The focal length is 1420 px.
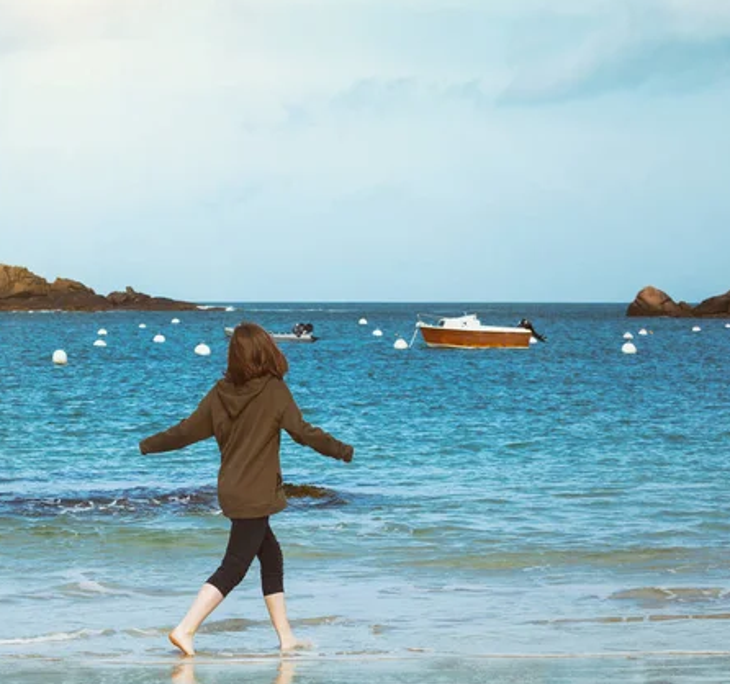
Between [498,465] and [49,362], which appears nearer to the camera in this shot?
[498,465]

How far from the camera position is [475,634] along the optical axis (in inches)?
374

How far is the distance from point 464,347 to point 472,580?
61.6 meters

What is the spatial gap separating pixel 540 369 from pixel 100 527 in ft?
148

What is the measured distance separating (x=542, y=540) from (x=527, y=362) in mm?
50927

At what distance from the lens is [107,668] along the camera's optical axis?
7.95m

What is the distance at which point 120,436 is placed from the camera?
29055 millimetres

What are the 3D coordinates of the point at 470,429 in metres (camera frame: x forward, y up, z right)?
(30.04, -1.86, 2.24)

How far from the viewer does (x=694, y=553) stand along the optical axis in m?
13.8

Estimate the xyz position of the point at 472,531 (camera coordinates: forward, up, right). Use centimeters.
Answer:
(1540, -206, 117)

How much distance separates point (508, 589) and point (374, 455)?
13.2m

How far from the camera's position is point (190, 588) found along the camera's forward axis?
463 inches

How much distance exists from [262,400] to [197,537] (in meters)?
7.17

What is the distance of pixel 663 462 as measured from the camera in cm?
2372

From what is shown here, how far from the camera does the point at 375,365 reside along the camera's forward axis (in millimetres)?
63711

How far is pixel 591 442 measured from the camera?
27.1m

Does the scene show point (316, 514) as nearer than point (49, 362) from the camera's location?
Yes

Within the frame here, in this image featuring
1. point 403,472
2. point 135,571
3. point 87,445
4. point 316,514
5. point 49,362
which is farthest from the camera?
point 49,362

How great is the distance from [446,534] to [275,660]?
690 centimetres

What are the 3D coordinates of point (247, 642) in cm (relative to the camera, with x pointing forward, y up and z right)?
(906, -193, -75)

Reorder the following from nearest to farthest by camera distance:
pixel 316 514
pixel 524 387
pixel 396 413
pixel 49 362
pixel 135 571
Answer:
pixel 135 571 < pixel 316 514 < pixel 396 413 < pixel 524 387 < pixel 49 362

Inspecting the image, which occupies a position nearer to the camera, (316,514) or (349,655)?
(349,655)

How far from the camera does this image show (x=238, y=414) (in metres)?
8.02
